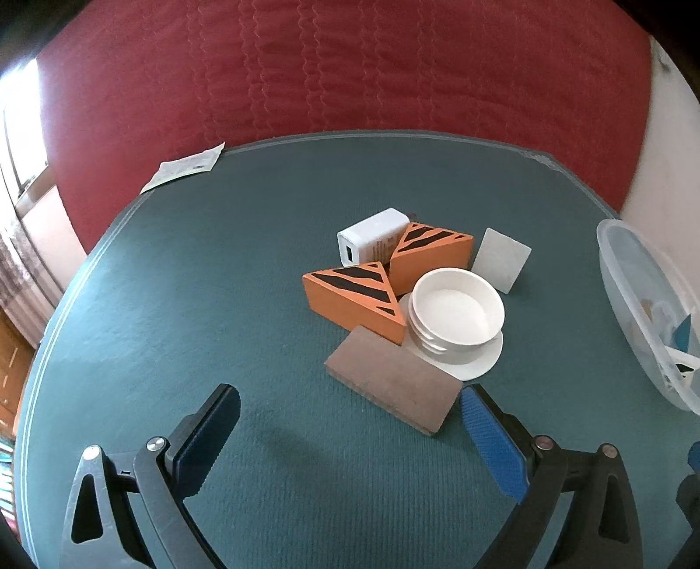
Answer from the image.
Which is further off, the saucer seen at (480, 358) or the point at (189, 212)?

The point at (189, 212)

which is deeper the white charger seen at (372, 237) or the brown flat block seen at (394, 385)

The white charger

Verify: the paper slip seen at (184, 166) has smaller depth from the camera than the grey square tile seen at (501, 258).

No

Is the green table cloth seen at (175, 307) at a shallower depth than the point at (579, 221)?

Yes

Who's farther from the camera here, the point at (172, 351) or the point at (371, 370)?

The point at (172, 351)

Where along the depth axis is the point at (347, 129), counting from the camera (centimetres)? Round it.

Roughly 42 cm

